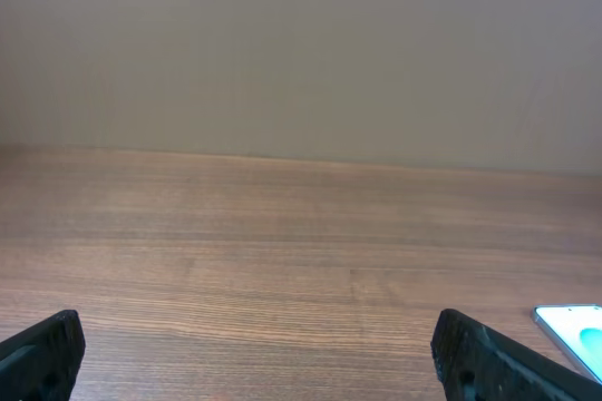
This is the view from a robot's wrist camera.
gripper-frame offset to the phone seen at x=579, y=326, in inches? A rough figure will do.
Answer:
Move the gripper 11 inches to the right, 6 inches down and 6 inches forward.
